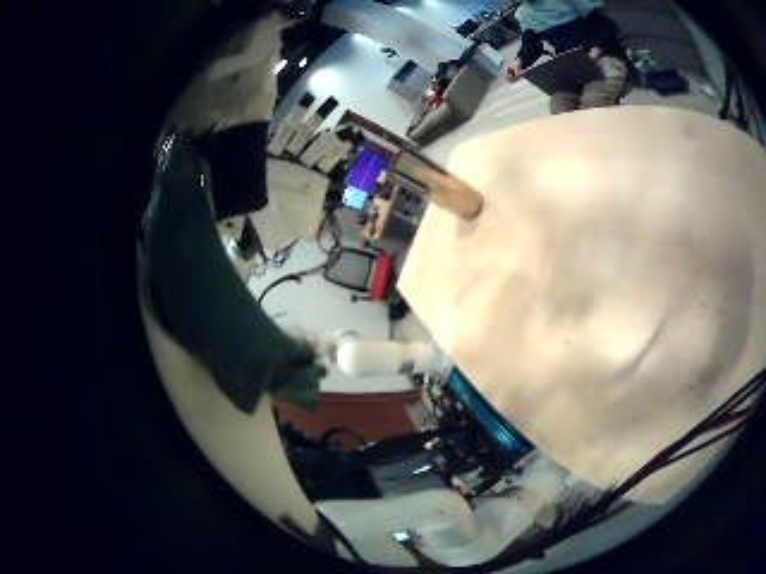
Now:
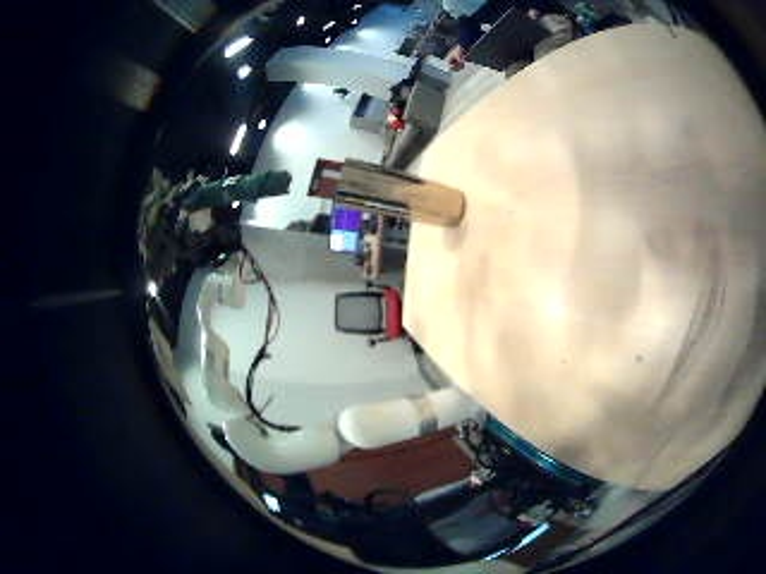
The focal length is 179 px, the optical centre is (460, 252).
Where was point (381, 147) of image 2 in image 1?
[411, 114]
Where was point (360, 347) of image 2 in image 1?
[341, 300]
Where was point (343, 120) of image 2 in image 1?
[382, 80]
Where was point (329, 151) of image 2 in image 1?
[360, 106]
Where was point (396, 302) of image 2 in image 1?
[387, 267]
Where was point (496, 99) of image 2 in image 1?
[536, 127]
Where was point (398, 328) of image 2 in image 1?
[383, 291]
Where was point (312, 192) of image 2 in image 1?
[334, 141]
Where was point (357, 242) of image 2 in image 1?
[365, 202]
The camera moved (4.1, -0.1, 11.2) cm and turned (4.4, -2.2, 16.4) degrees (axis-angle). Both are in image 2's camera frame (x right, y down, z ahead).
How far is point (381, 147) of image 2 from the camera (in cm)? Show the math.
Same point in image 1: (411, 114)
Lens distortion: too large to triangulate
Estimated depth ≈ 350.8 cm
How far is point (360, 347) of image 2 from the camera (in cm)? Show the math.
Same point in image 1: (341, 300)
Lens distortion: too large to triangulate
Estimated depth ≈ 175.8 cm
